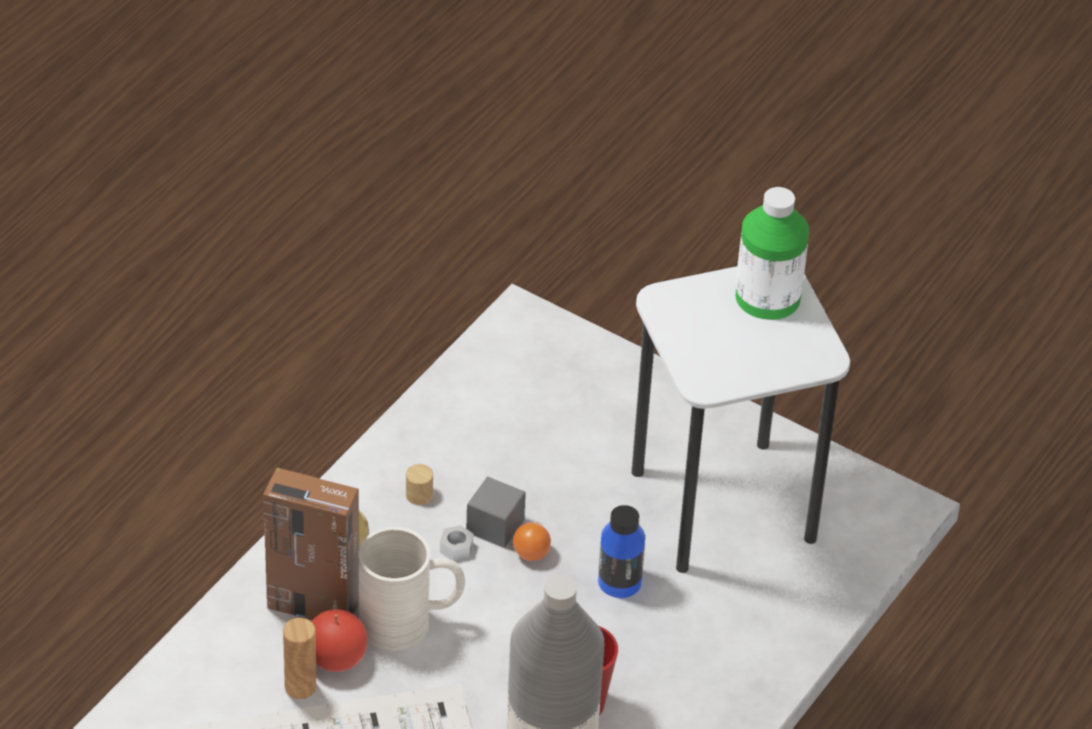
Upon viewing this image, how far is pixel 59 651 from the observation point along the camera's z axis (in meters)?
4.236

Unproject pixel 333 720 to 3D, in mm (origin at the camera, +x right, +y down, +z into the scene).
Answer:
(-212, 355, 3377)

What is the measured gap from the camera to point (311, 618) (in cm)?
346.4

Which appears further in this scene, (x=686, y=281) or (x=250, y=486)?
(x=250, y=486)

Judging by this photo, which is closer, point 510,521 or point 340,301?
point 510,521

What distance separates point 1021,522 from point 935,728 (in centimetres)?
37.5

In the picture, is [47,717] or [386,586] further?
[47,717]

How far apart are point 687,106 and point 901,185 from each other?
13.62 inches

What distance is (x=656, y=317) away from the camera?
3418 millimetres

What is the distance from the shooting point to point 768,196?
10.983 ft

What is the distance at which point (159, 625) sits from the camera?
14.015 feet

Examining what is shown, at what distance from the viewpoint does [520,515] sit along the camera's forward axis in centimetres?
355.5

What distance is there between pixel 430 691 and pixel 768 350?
48.2 cm

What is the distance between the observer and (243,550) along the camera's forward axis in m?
4.365

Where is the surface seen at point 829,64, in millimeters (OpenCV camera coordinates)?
(426, -451, 5085)

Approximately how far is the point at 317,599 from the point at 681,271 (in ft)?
4.703

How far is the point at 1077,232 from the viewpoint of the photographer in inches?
190.76
